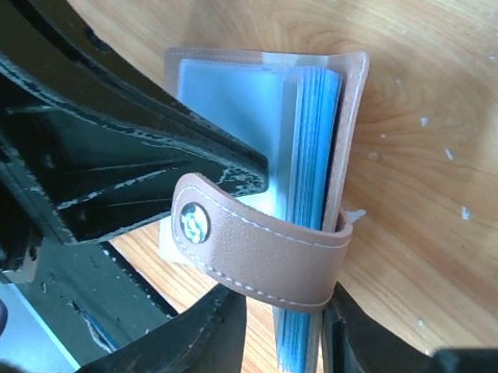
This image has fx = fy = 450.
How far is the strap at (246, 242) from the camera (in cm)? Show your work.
Real size ≈ 4.6 cm
Edges: (172, 223), (340, 266)
Apparent size = √((340 − 172)² + (266 − 223)²) = 173 px
Depth = focal length × real size ÷ apparent size = 450 × 4.6 ÷ 173 = 12.0 cm
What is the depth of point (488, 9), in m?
0.135
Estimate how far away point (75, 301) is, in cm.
33.1
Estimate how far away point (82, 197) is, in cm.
15.7
